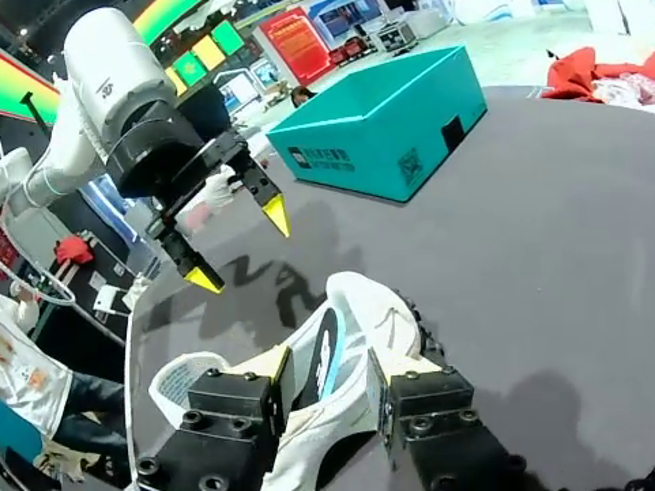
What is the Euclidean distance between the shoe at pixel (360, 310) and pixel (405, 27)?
597.9 cm
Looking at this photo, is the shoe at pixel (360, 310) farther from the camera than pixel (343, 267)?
no
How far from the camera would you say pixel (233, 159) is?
24.1 cm
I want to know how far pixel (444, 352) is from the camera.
22.6 cm
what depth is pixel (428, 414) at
7.1 cm
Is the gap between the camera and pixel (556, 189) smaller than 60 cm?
yes
